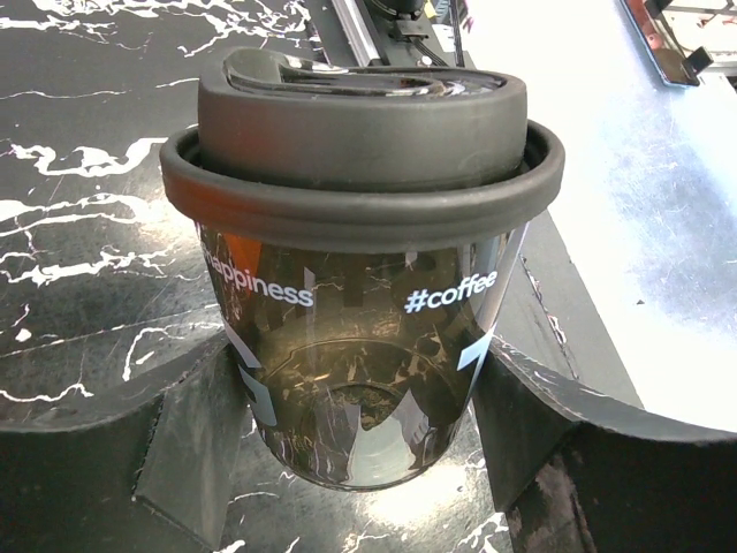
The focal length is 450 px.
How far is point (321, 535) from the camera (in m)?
0.271
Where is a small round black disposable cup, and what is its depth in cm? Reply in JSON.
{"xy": [359, 298], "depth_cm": 8.4}
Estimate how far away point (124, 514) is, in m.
0.067
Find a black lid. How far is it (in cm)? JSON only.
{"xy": [285, 120], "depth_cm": 7.2}
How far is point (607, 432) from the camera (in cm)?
6.5
